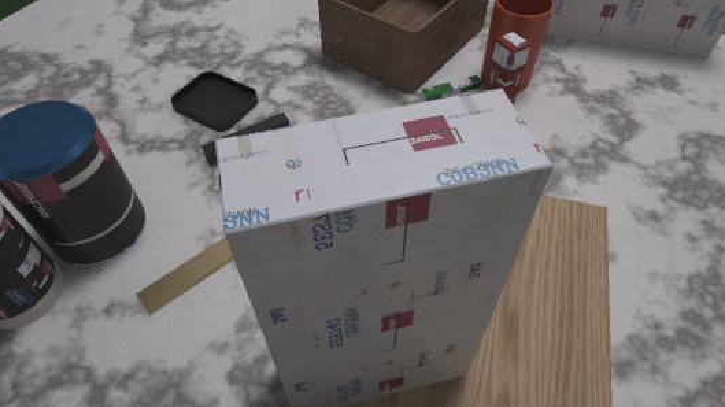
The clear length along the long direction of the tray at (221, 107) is 7.0 cm.
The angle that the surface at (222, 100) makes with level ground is 0 degrees.
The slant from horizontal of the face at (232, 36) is 0 degrees.
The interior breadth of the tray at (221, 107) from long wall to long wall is 5.7 cm.
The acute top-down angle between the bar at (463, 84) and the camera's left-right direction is 20 degrees.
